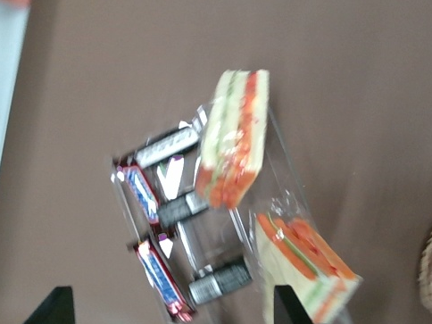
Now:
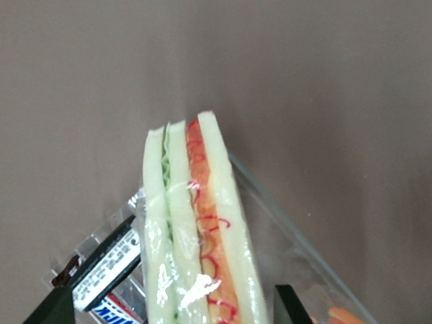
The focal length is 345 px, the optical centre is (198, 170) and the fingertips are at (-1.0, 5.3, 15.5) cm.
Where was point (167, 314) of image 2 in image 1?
[214, 143]
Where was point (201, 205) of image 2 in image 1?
[245, 109]
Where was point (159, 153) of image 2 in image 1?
[228, 82]
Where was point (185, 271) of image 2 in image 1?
[228, 128]
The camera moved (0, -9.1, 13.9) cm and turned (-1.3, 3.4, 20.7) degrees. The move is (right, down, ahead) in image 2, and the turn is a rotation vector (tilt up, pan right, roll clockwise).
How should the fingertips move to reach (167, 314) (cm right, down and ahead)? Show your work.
In image 1: (214, 143)
Lens distortion: small
Corrected for the turn = (214, 143) rotated by (1.3, -3.4, -20.7) degrees = (182, 135)
Disparity in y = 135 - 314 = -179 px
Pixels from centre = 135 - 170 = -35 px
Depth = (focal length * move down - pixels from centre * move ahead) / disparity = (345 * (-9.1) - (-35) * 13.9) / (-179) = (-3139.5 - (-486.5)) / (-179) = -2653 / (-179) = 14.8 cm
Right of the camera = (x - centre x) * depth / focal length = (167 - 198) * 14.8 / 345 = -1.3 cm
Down from the camera = (y - centre y) * depth / focal length = (314 - 170) * 14.8 / 345 = 6.2 cm
Offset = (right, down, depth) - fingertips = (-1.3, 6.2, 14.8) - (-1.0, 5.3, 15.5) = (-0.3, 0.9, -0.7) cm
Between the fingers? yes
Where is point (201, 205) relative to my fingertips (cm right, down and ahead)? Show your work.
In image 1: (245, 109)
Lens distortion: small
Corrected for the turn = (245, 109) rotated by (1.3, -3.4, -20.7) degrees = (199, 92)
Disparity in y = 92 - 205 = -113 px
Pixels from centre = 92 - 170 = -78 px
Depth = (focal length * move down - pixels from centre * move ahead) / disparity = (345 * (-9.1) - (-78) * 13.9) / (-113) = (-3139.5 - (-1084.2)) / (-113) = -2055.3 / (-113) = 18.2 cm
Right of the camera = (x - centre x) * depth / focal length = (201 - 198) * 18.2 / 345 = 0.2 cm
Down from the camera = (y - centre y) * depth / focal length = (205 - 170) * 18.2 / 345 = 1.8 cm
Offset = (right, down, depth) - fingertips = (0.2, 1.8, 18.2) - (-1.0, 5.3, 15.5) = (1.2, -3.5, 2.7) cm
Between the fingers? no
